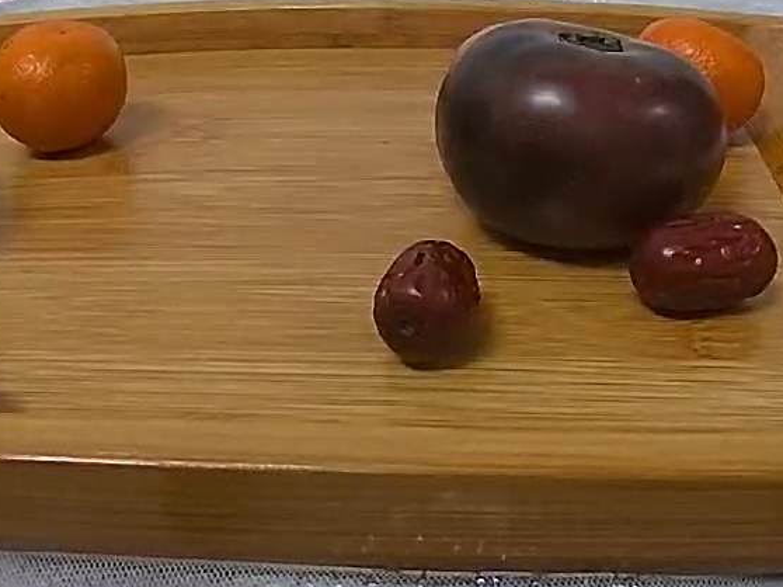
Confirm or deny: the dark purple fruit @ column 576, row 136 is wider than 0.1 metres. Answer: no
